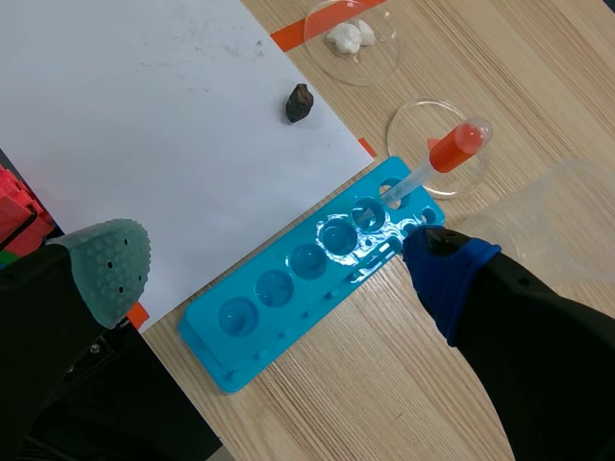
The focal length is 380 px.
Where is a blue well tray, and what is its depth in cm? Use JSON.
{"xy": [230, 318], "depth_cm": 23.4}
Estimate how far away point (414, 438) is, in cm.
25.5
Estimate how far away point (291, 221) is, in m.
0.275
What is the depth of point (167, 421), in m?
0.229
